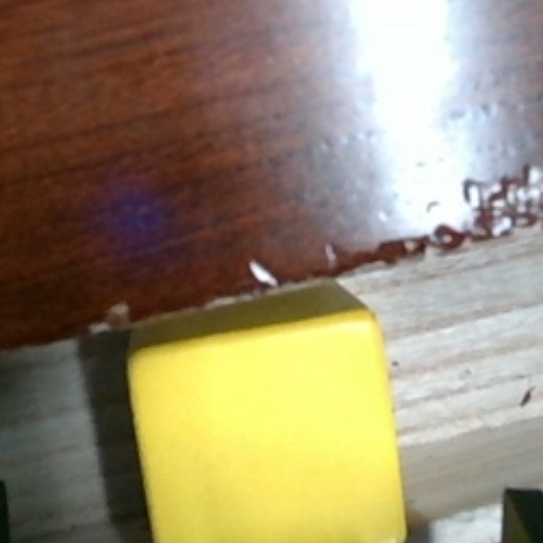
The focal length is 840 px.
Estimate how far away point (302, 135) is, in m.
0.121
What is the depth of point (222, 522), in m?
0.161
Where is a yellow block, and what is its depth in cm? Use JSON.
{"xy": [261, 396], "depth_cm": 16.2}
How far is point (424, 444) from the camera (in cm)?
21.9
